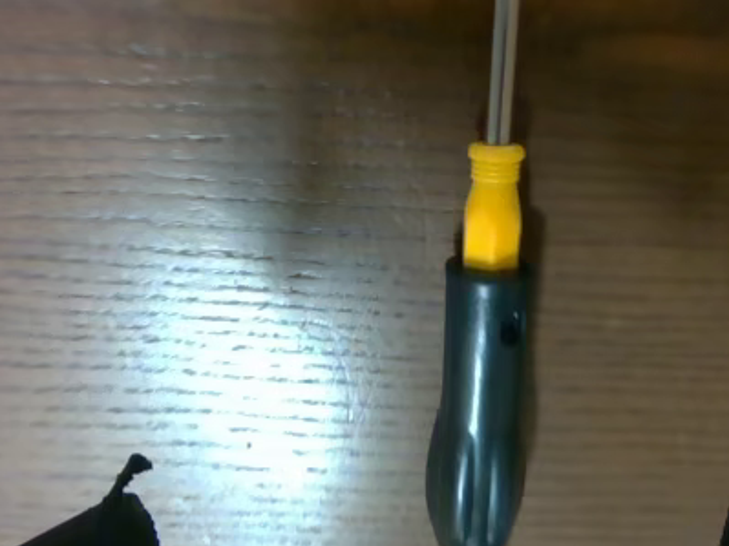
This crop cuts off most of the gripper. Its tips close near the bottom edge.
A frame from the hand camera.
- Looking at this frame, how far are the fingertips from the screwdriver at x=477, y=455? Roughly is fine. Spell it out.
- four centimetres
